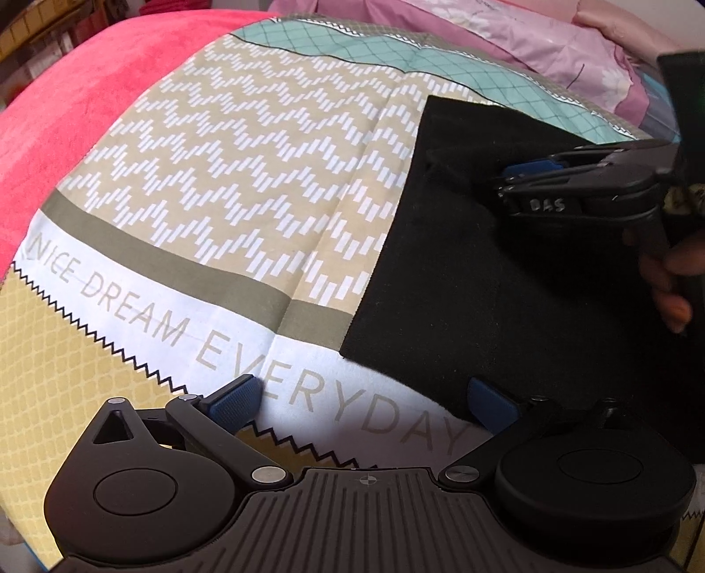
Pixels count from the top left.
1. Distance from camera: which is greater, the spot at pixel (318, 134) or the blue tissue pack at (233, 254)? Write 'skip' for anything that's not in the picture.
skip
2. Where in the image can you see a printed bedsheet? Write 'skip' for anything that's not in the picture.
(212, 194)
